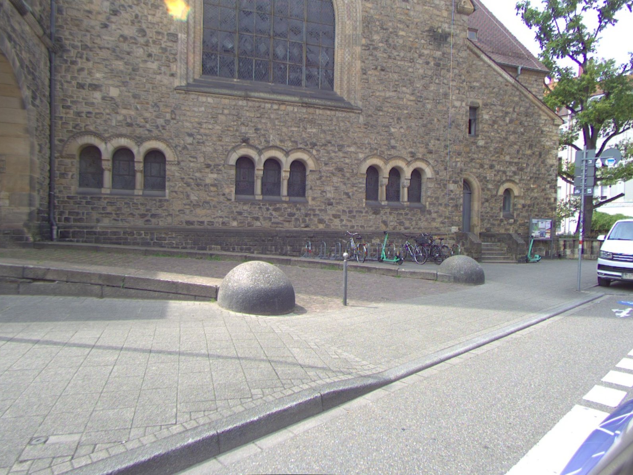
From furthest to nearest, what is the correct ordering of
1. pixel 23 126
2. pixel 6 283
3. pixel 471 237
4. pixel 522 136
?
pixel 522 136
pixel 471 237
pixel 23 126
pixel 6 283

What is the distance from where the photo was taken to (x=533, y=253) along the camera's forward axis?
17659mm

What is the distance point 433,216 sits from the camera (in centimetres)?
1711

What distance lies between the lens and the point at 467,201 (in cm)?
1923

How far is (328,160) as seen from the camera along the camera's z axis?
50.7 ft

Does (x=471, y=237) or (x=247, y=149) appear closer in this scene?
(x=247, y=149)

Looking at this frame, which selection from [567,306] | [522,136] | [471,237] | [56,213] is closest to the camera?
[567,306]

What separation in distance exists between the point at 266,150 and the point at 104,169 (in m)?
5.66

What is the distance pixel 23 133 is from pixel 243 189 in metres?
6.99

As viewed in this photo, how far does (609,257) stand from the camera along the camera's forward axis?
11.2 m

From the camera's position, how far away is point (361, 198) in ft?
52.4

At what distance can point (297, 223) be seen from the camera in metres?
15.1

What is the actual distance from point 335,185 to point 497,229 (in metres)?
9.05

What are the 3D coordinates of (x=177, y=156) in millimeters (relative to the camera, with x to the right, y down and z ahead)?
(-4911, -2757, 13594)

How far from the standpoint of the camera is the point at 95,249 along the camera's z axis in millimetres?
11273

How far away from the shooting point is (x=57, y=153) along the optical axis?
12.4 m

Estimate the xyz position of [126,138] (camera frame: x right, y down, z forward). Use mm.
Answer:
(-6528, -3252, 13053)

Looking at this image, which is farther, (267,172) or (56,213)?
(267,172)

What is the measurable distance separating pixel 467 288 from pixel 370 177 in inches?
301

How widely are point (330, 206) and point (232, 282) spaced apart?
32.0 feet

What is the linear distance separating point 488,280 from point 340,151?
23.8ft

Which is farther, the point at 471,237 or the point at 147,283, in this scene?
the point at 471,237

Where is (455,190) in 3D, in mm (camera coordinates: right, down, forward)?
(5983, -1948, 17402)
